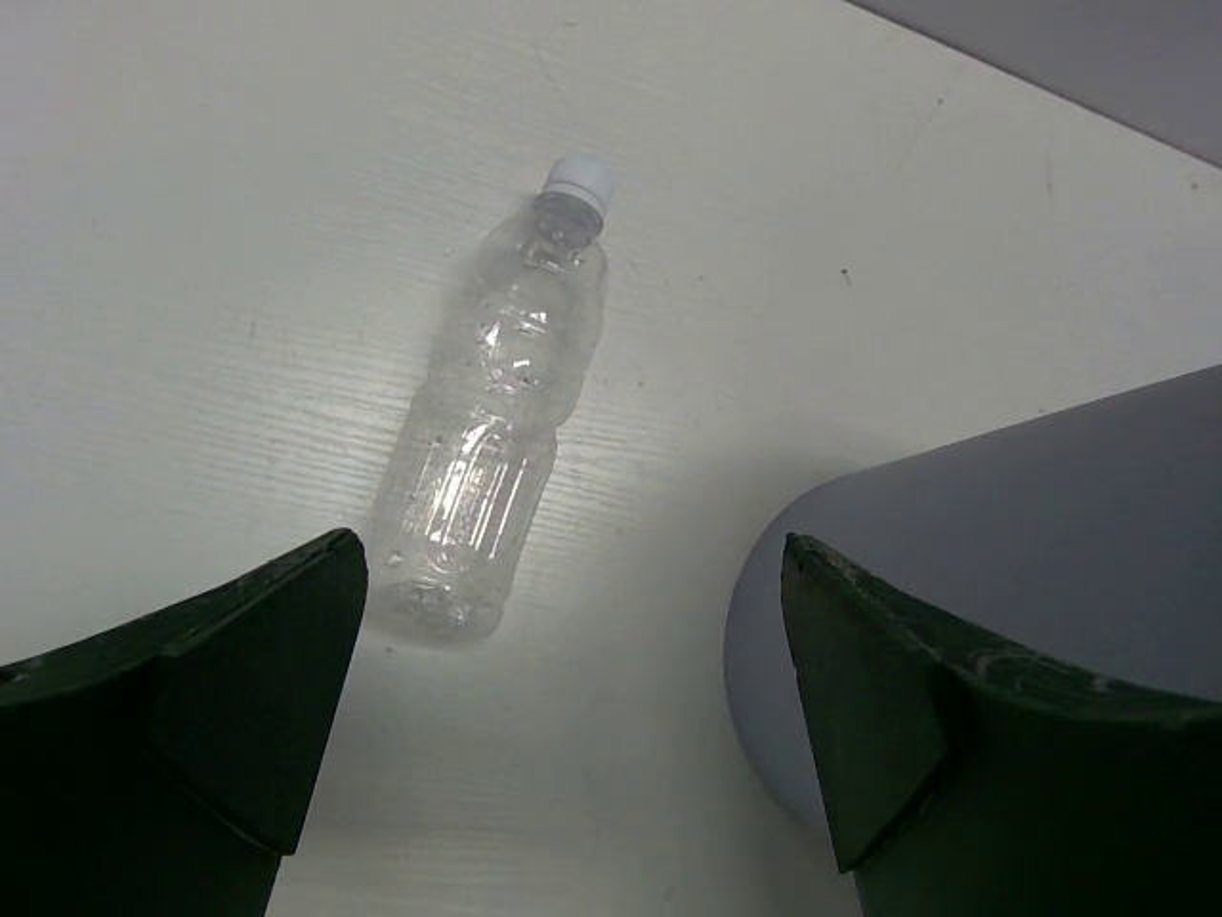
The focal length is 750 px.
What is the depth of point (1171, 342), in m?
0.486
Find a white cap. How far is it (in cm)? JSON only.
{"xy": [579, 176], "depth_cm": 32.6}
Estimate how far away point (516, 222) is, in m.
0.348
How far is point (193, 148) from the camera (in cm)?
32.0
